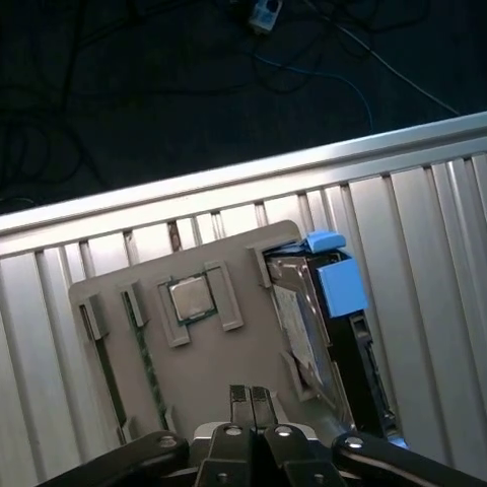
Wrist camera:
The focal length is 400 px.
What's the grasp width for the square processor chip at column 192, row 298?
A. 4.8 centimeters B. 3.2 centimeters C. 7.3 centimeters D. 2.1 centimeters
B
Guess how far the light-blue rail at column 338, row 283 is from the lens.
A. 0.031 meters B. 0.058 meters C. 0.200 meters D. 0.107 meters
C
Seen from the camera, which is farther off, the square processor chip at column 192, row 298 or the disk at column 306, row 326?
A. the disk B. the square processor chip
B
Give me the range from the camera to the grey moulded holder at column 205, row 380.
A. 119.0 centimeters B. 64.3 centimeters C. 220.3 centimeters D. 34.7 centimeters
D
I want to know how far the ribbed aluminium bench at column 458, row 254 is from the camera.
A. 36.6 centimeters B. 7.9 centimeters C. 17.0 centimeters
A
